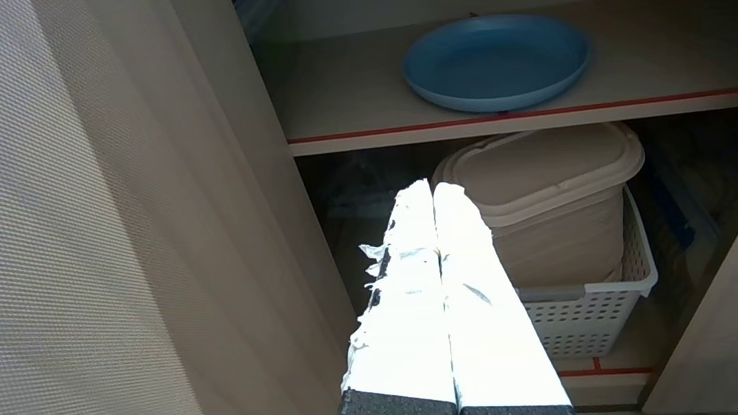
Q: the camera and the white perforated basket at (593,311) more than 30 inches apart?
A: no
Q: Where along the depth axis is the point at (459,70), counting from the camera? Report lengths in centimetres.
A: Its depth is about 51.4 centimetres.
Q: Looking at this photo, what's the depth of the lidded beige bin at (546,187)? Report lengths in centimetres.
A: 48.1 centimetres or so.
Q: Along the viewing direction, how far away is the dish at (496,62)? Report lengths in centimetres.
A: Looks like 51.2 centimetres.
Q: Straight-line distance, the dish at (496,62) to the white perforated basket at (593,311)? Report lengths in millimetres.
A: Estimated: 337 millimetres.
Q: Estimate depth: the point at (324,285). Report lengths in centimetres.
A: I'd say 52.7 centimetres.
